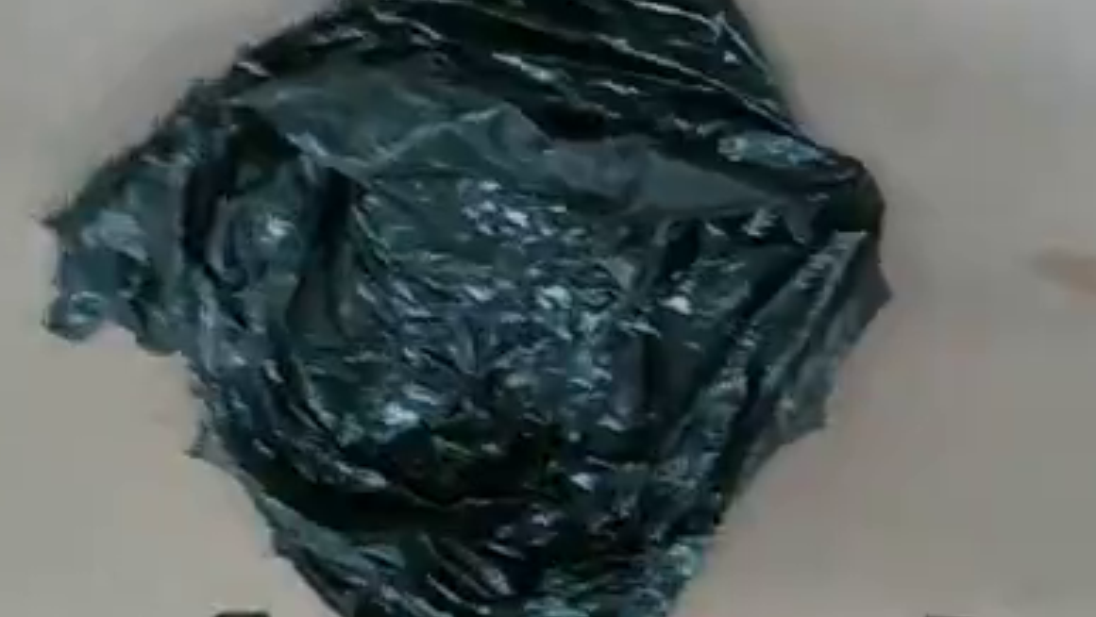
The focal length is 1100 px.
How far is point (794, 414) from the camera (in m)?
0.57
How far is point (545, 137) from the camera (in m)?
0.41
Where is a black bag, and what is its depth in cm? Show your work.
Pixel: (502, 261)
Endpoints: (262, 510), (749, 28)
Apparent size = √((749 − 262)² + (510 − 28)²) = 685 px
Real size ≈ 33.8 cm
Distance from the camera = focal length × real size / apparent size = 1100 × 33.8 / 685 = 54.3 cm
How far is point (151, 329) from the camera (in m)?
0.57
